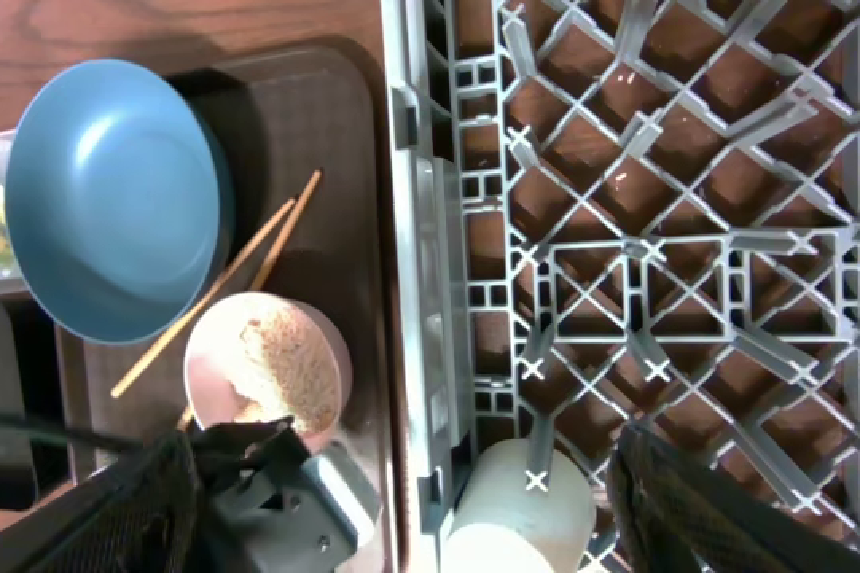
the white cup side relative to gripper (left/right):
Right.
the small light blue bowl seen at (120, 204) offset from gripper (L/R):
0.225 metres to the left.
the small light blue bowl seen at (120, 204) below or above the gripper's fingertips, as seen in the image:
Above.
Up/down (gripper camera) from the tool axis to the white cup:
Down.
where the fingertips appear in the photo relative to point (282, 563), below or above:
Above.
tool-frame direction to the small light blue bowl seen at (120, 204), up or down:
Down.
